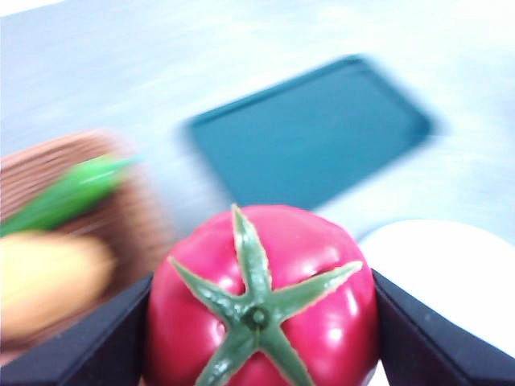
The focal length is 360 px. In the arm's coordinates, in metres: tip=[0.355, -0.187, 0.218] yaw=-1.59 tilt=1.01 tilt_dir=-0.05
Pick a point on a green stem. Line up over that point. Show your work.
Green stem: pixel (257, 314)
Going straight down, the gripper lands at: (266, 281)
Gap right in the image ≈ -0.004 m
Gap up in the image ≈ -0.016 m
Image right, in the arm's axes = (cos(yaw), sin(yaw)) = (cos(-1.59), sin(-1.59)) = (-0.019, -1.000)
Image up, in the arm's axes = (-sin(yaw), cos(yaw)) = (1.000, -0.019)
Move = gap right × image right + gap up × image up = -0.004 × (-0.019, -1.000) + (-0.016) × (1.000, -0.019) = (-0.016, 0.004) m
Target = tip + move = (0.355, -0.187) + (-0.016, 0.004) = (0.339, -0.183) m
Length of the move = √((-0.016)² + 0.004²) = 0.016 m
Lined up already (within 0.02 m)? 0.016 < 0.02, so yes
